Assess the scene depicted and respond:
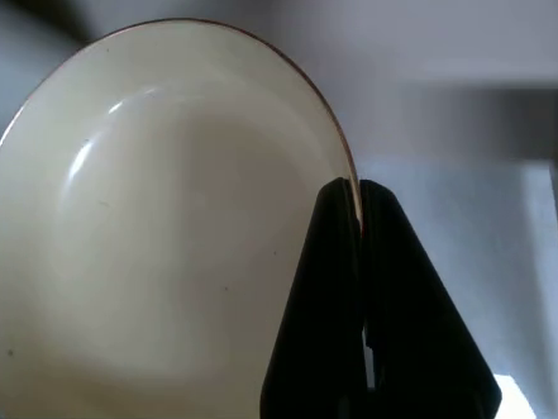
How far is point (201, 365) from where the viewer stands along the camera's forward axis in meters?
0.150

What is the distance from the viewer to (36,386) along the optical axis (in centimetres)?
14.9

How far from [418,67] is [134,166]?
179 mm

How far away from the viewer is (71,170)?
16.8 centimetres

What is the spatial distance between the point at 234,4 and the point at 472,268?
52.6 cm

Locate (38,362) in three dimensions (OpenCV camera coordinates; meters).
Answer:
(-0.082, 0.053, 0.153)

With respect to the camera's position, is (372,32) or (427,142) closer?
(372,32)

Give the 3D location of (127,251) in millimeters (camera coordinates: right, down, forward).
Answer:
(-57, 16, 165)

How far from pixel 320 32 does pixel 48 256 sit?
8.02 inches

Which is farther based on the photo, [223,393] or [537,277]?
[537,277]

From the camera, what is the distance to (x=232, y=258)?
15.4 centimetres

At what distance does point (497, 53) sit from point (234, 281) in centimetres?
20.6

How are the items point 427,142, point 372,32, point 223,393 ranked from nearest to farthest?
point 223,393 → point 372,32 → point 427,142

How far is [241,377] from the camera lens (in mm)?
143

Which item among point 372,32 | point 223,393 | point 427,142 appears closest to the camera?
point 223,393

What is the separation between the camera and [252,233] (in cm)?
15.2

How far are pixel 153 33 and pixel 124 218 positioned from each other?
69 mm

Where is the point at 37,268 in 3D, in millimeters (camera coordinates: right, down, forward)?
(-88, 22, 163)

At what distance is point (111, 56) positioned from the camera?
151 mm

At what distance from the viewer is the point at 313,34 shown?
0.884 ft

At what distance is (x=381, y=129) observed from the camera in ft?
1.665

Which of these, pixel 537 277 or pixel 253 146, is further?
pixel 537 277

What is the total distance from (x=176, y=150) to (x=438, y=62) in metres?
0.173
